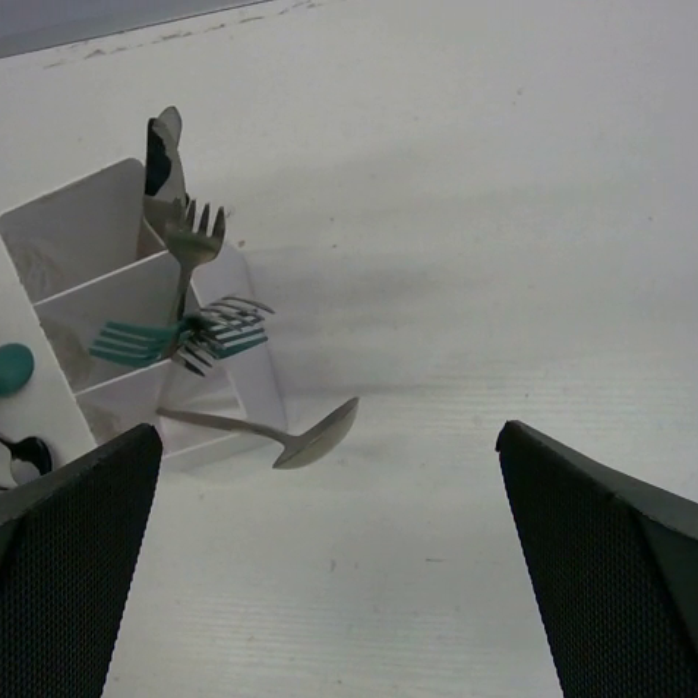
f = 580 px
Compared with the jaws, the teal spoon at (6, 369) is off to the left.
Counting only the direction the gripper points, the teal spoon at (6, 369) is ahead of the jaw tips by twenty centimetres.
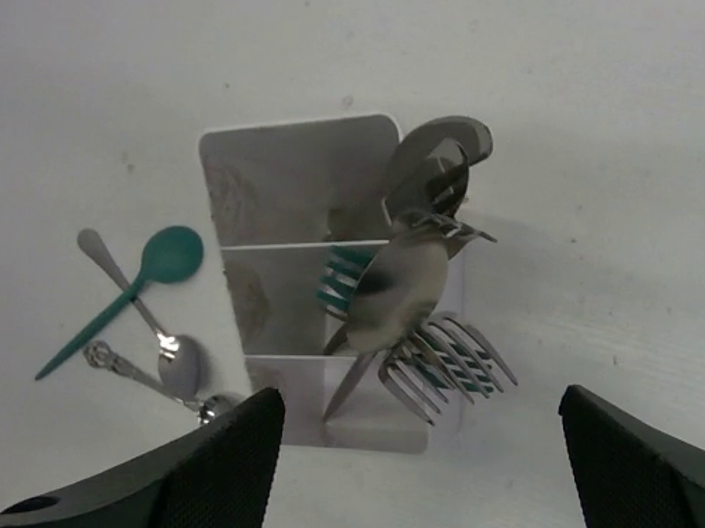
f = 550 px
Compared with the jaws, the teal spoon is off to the left.
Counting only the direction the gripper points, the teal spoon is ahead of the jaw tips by twenty-one centimetres.
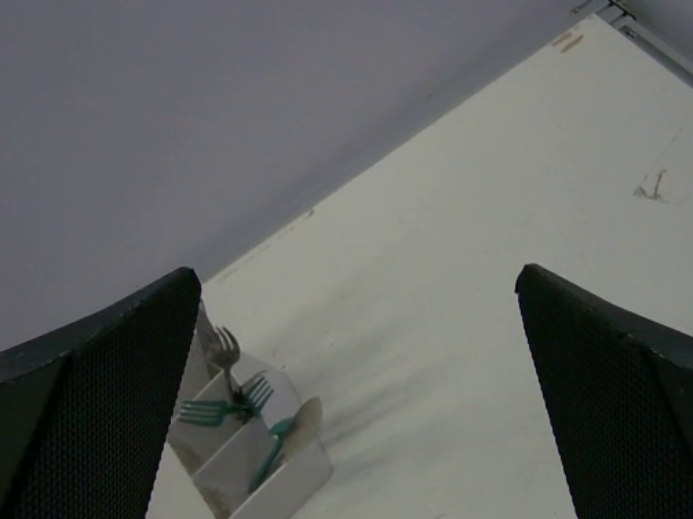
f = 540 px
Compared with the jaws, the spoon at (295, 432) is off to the left.
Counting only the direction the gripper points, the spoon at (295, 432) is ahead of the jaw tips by five centimetres.
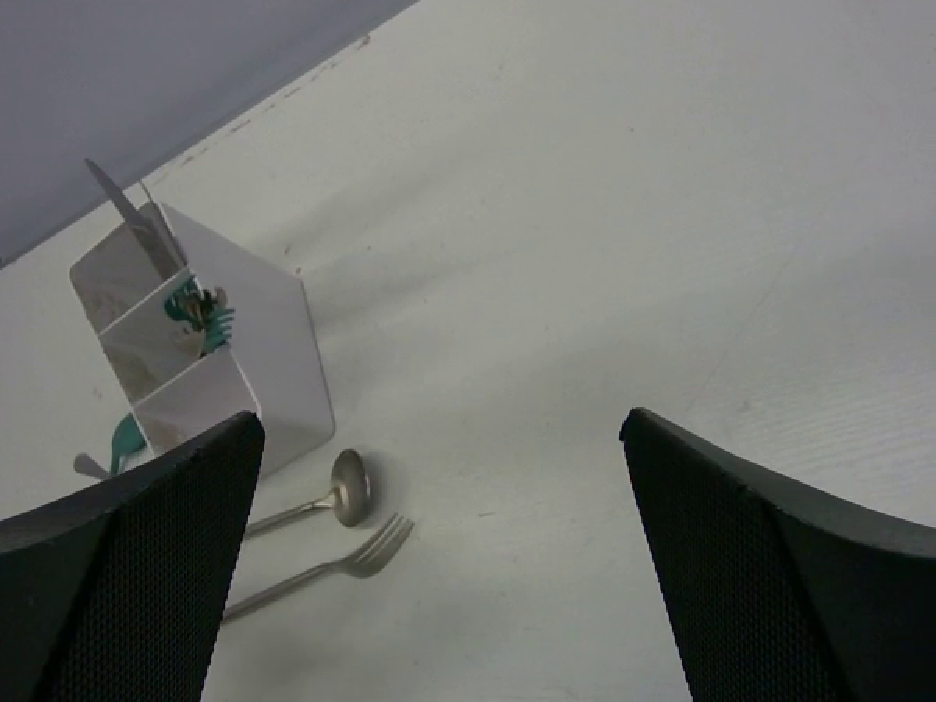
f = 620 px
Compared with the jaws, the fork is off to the left.
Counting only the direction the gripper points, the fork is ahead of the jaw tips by six centimetres.
